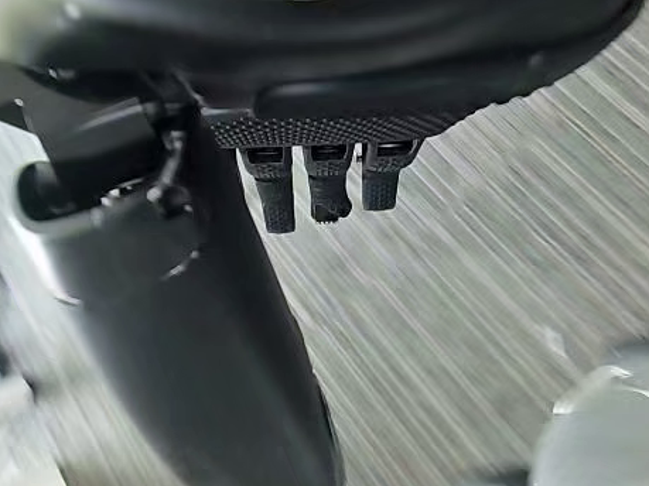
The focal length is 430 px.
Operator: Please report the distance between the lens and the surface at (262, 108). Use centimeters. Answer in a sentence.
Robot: That's 6.0 centimetres.
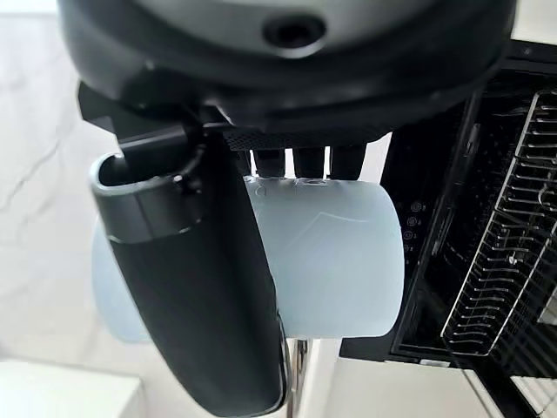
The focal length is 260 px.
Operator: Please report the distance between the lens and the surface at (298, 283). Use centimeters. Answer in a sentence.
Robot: That's 9.9 centimetres.
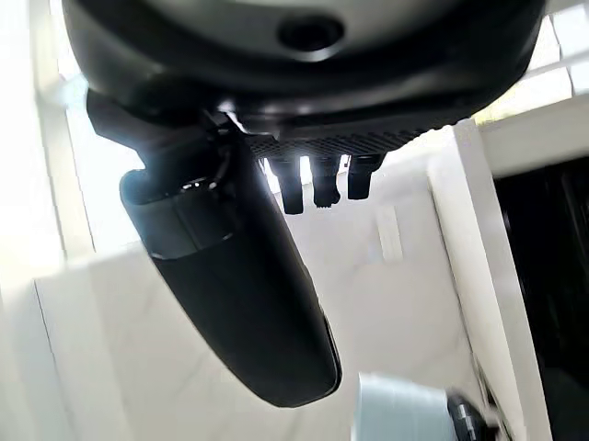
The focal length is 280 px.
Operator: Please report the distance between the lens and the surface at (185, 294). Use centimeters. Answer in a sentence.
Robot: That's 7.8 centimetres.
